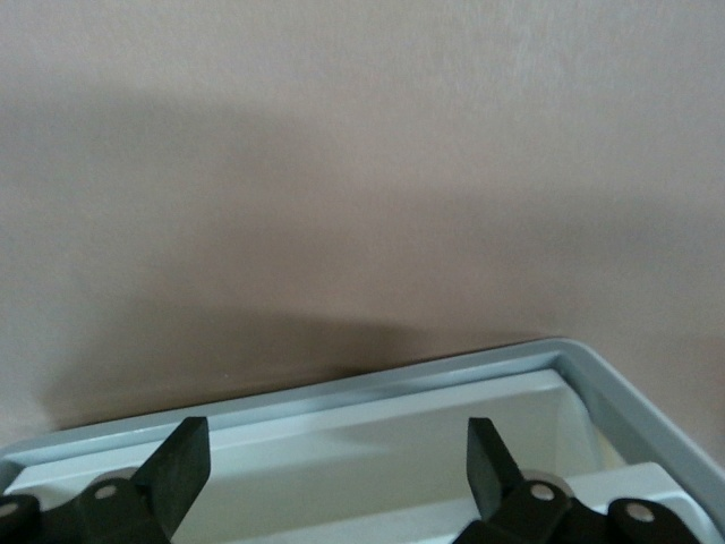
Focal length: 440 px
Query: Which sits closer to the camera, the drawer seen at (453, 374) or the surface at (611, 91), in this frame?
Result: surface at (611, 91)
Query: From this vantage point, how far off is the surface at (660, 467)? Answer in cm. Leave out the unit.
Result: 13.9
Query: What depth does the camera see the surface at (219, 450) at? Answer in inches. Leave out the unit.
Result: 7.2
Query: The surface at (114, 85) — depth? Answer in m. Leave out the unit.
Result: 0.158
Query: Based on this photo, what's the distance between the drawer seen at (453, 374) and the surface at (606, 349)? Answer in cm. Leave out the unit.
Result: 8.1
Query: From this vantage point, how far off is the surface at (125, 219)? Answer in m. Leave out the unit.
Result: 0.177
